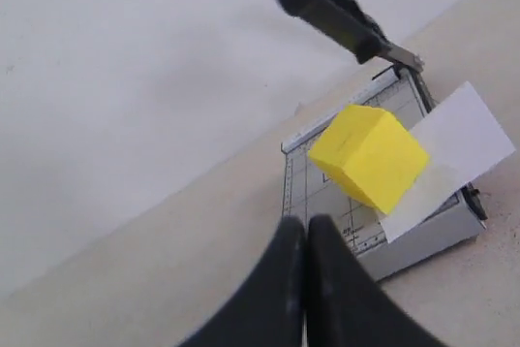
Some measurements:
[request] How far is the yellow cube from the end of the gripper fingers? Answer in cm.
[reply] 24.9
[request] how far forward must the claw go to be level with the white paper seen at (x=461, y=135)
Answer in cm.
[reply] 25.7
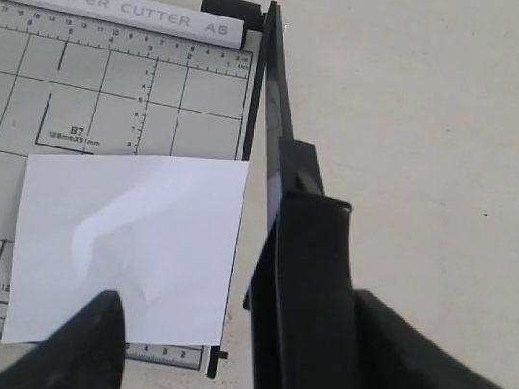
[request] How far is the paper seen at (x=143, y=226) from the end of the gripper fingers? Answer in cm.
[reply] 16.0
